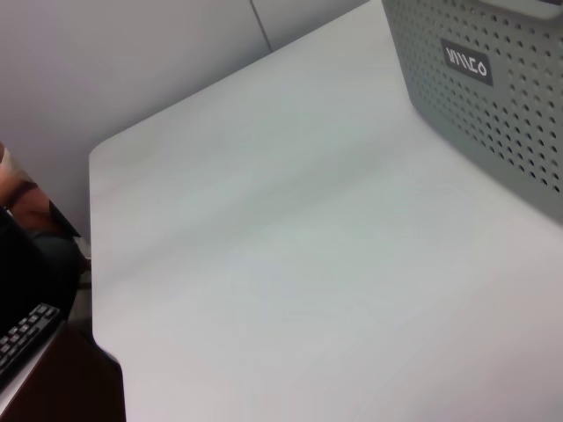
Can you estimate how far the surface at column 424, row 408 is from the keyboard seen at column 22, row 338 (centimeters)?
69.3 cm
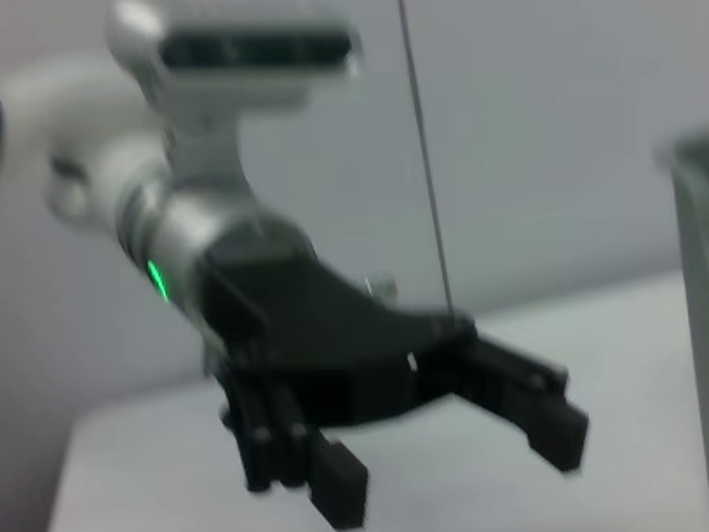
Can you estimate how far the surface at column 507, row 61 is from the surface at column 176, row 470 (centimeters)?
36.8 cm
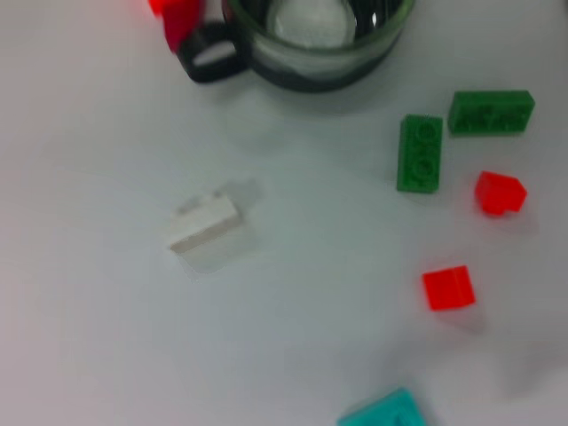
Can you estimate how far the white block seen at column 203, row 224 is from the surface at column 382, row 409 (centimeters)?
10.2 cm
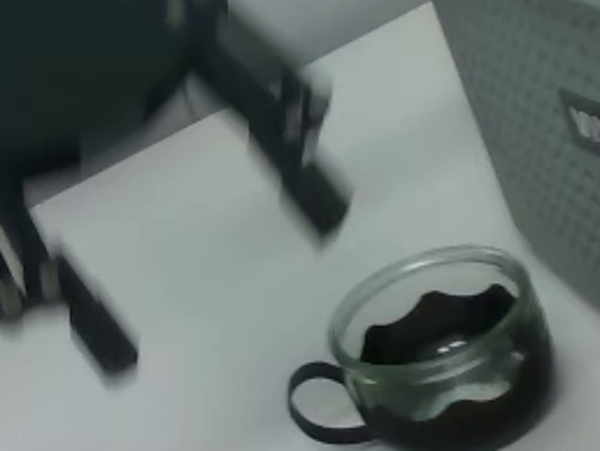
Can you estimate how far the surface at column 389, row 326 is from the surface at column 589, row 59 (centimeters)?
14.8 cm
